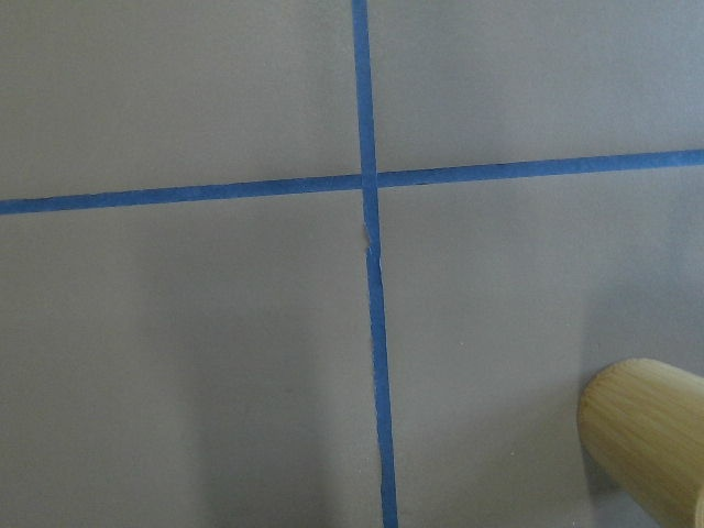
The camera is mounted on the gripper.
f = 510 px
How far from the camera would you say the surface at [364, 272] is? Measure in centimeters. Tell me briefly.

Maybe 34.2 centimetres.

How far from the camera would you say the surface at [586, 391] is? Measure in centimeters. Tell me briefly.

Maybe 33.4 centimetres.

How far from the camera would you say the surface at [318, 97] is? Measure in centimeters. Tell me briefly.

Maybe 34.1 centimetres.

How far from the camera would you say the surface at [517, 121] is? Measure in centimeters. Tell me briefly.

Maybe 33.7 centimetres.

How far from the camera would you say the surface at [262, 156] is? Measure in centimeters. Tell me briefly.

Maybe 34.3 centimetres.

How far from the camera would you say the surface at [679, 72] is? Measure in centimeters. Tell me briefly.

Maybe 33.3 centimetres.

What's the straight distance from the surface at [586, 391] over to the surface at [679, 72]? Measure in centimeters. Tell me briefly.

roughly 21.8 centimetres

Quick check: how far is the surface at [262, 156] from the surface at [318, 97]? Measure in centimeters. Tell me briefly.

Straight line: 5.5 centimetres.

